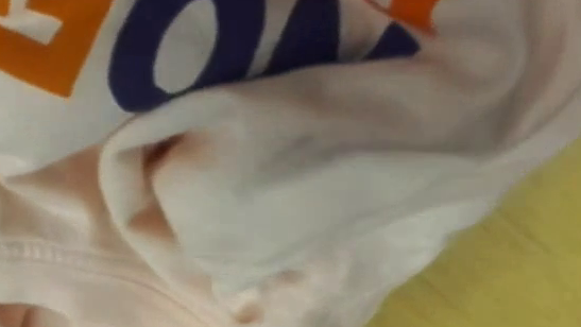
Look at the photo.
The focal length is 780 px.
What's the camera's distance to the printed cloth near (x=280, y=144)? (Unit: cm) Use a full sentence. -> The photo places the printed cloth near (x=280, y=144) at a depth of 16.9 cm.
What's the camera's distance to point (x=341, y=223)? (Unit: cm) Use a full sentence. -> The photo places point (x=341, y=223) at a depth of 17.9 cm.
What's the camera's distance to point (x=188, y=234)? (Unit: cm) Use a full sentence. -> The photo places point (x=188, y=234) at a depth of 19.3 cm.
